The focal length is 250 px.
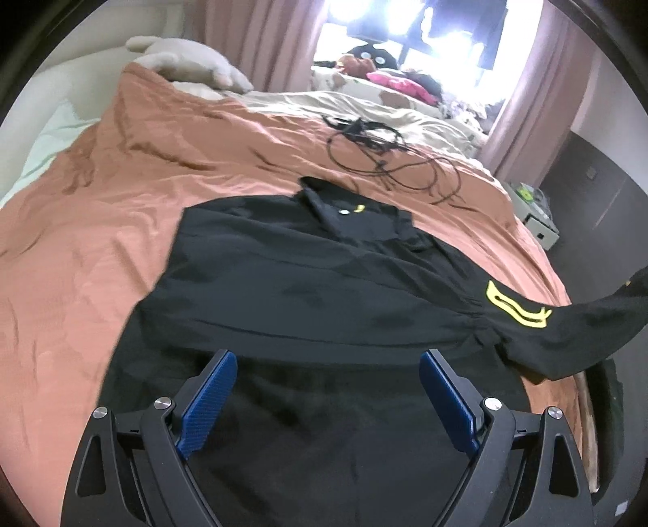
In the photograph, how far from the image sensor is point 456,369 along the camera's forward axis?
0.296 meters

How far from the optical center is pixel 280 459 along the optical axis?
18.7 centimetres

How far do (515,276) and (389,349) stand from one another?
0.473m

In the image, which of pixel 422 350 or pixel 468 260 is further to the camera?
pixel 468 260

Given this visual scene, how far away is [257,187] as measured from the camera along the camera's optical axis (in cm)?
48.2

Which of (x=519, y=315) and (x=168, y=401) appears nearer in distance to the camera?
(x=168, y=401)

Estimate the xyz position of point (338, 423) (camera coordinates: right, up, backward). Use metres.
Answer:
(0.014, -0.143, -0.225)

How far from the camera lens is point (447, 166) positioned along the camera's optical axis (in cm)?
63.0

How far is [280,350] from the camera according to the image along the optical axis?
26.6cm

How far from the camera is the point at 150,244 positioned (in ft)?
1.064

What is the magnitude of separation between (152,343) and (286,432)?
17.2 cm

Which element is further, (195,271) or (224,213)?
(224,213)

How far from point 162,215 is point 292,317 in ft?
1.017

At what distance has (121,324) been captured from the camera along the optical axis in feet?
0.779

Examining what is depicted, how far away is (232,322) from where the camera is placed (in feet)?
0.880

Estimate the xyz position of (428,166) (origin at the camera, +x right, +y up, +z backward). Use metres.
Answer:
(0.295, 0.329, -0.610)

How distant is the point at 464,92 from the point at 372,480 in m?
2.044
